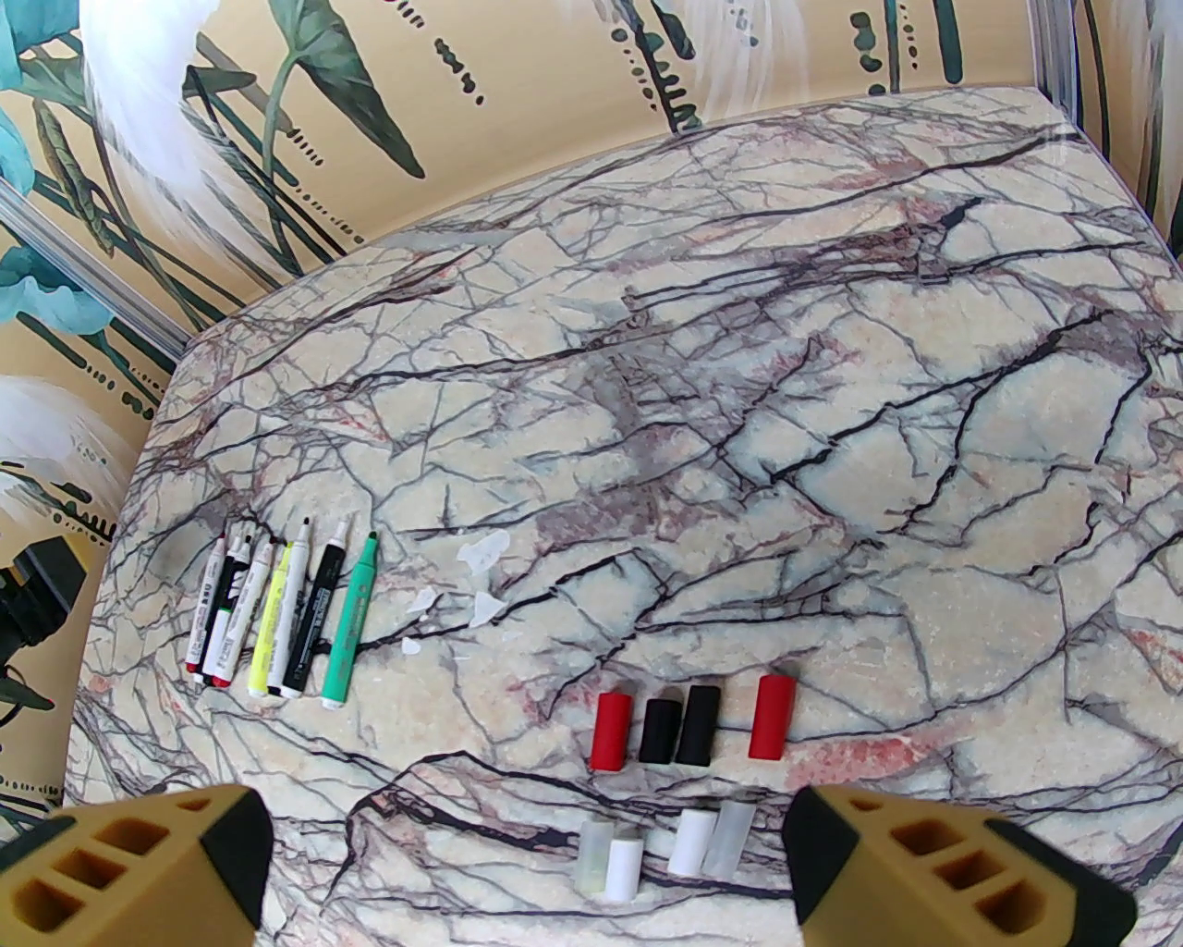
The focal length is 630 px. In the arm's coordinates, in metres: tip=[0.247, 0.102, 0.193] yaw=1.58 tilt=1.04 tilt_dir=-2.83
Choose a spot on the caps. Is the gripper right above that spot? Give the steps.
Caps: at (692, 731)
Where the gripper would land: (740, 774)
Error right in the image ~ -0.019 m
Error up in the image ~ 0.022 m
Image right, in the arm's axes = (cos(yaw), sin(yaw)) = (cos(1.58), sin(1.58)) = (-0.009, 1.000)
Image up, in the arm's axes = (-sin(yaw), cos(yaw)) = (-1.000, -0.009)
Move = error right * image right + error up * image up = -0.019 * (-0.009, 1.000) + 0.022 * (-1.000, -0.009) = (-0.022, -0.019) m
New position = tip + move = (0.247, 0.102) + (-0.022, -0.019) = (0.225, 0.083) m
Length of the move = sqrt((-0.022)**2 + (-0.019)**2) = 0.029 m
Lined up (within 0.02 m)? 0.029 >= 0.02, so no
